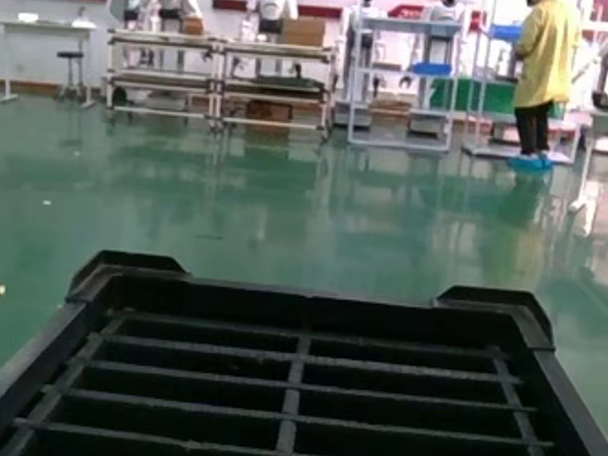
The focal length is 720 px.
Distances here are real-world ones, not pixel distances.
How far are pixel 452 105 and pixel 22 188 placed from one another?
11.486 feet

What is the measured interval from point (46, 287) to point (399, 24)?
395.0 centimetres

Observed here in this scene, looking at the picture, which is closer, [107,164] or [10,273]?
[10,273]

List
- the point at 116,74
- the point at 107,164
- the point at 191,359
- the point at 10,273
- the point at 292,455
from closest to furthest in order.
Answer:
the point at 292,455 → the point at 191,359 → the point at 10,273 → the point at 107,164 → the point at 116,74

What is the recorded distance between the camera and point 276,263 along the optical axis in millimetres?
3209

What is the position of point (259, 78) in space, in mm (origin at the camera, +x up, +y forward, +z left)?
(1227, 5961, 368)

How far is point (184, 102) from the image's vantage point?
20.351ft

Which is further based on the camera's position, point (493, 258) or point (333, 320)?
point (493, 258)

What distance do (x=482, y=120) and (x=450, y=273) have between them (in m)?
3.134

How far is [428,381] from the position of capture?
0.494 meters

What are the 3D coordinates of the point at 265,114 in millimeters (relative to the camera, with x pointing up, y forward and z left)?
(942, 6068, 329)

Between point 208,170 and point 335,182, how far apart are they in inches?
32.63

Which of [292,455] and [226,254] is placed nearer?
[292,455]

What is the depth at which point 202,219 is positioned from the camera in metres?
3.705

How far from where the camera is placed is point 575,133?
577.1cm

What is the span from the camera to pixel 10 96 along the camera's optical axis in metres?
6.539

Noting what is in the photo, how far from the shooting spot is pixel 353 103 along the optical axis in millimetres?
5899

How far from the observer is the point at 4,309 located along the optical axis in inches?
99.04

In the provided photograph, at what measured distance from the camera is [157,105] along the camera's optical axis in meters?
6.220

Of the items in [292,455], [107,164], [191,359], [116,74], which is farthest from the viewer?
[116,74]

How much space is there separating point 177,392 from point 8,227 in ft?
10.442

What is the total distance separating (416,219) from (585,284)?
1025mm

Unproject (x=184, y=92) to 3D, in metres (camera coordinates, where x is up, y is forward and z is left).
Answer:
(1.147, 6.141, 1.021)
